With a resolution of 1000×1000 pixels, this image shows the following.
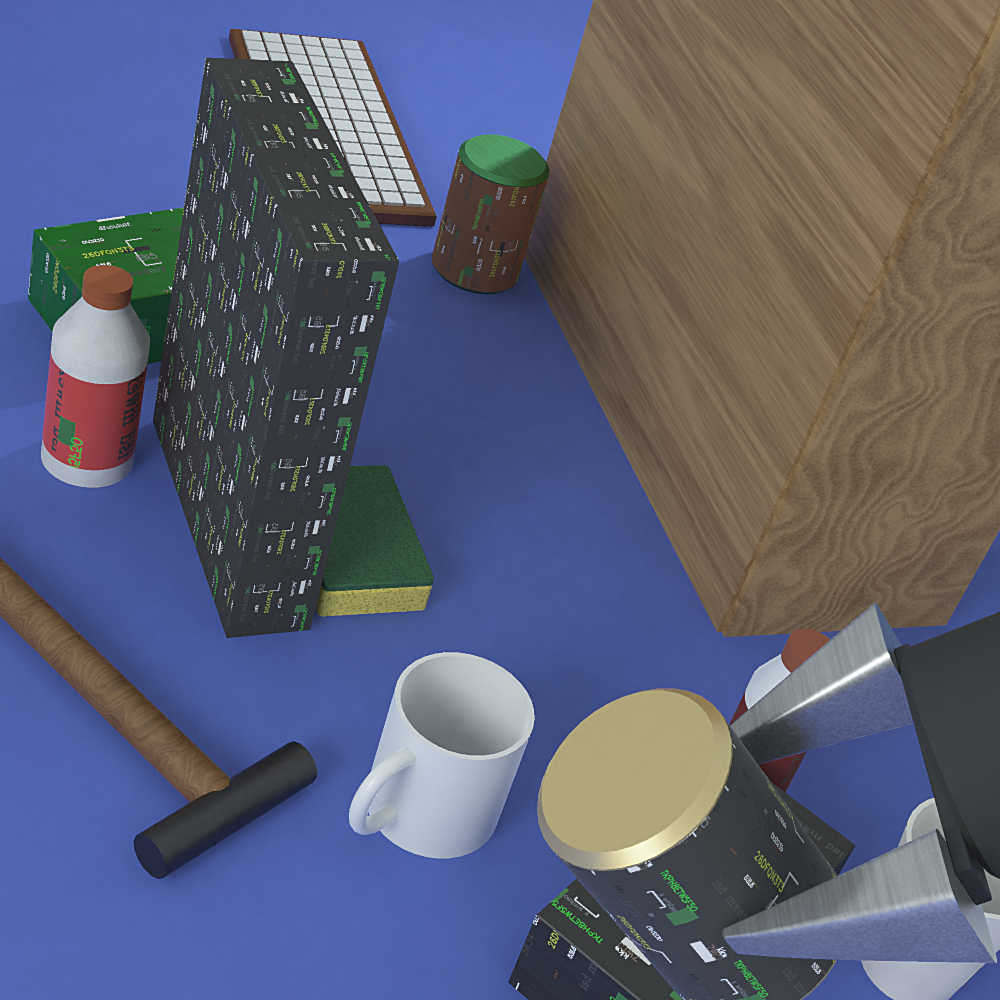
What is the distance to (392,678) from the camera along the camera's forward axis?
1098mm

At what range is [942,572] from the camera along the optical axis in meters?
1.224

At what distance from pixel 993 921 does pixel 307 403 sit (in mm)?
461

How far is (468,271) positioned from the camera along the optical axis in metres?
1.429

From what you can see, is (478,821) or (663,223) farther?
(663,223)

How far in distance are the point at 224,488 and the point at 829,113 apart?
0.428 meters

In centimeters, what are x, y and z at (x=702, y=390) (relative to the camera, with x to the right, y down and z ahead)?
(13.9, -7.5, 121.6)

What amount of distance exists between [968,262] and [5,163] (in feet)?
2.594

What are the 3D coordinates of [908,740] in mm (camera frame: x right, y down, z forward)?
(269, 159, 1168)

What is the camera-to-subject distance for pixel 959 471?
1154 mm

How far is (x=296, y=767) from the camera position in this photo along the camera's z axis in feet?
3.263

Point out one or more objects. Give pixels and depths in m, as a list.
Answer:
- mug (438,781): 0.960 m
- can (681,841): 0.574 m

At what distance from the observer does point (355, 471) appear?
1.194 metres

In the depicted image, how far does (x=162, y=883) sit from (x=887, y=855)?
0.491 metres

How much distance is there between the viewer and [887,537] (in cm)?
117.9

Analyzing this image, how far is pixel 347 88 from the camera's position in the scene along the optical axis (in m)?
1.622

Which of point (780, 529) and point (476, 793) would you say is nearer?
point (476, 793)

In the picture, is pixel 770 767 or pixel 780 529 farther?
pixel 780 529
